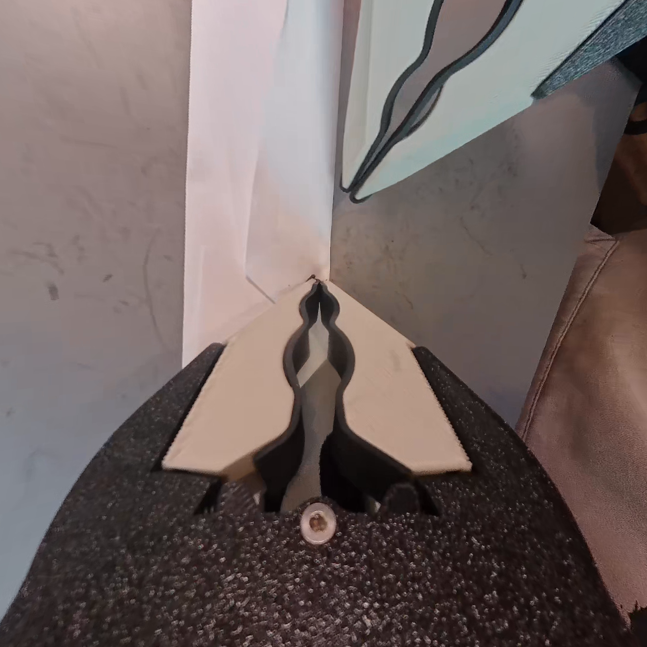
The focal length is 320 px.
How far away does the spot at pixel [360, 239] sit from the point where this was shot? Answer: The range from the camera to the spot at pixel [360, 239] is 16.4 cm.
distance camera the spot at pixel [113, 143] Answer: The scene depth at the spot at pixel [113, 143] is 11.6 cm.
Camera-to-spot at pixel [141, 234] range? Answer: From the viewpoint of this photo, the spot at pixel [141, 234] is 12.1 cm away.
Could you tell me how far apart the spot at pixel [141, 234] and the spot at pixel [113, 143] really are? Answer: Straight-line distance, the spot at pixel [141, 234] to the spot at pixel [113, 143]: 3.3 cm.
